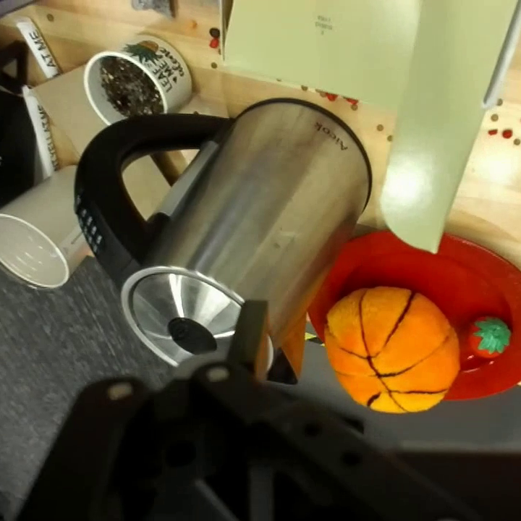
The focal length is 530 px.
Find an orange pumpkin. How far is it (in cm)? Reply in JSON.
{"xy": [393, 352], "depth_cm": 52.0}
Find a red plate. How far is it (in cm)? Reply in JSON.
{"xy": [504, 290], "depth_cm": 52.6}
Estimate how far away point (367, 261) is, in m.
0.552
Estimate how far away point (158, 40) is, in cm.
47.7
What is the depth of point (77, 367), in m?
2.932
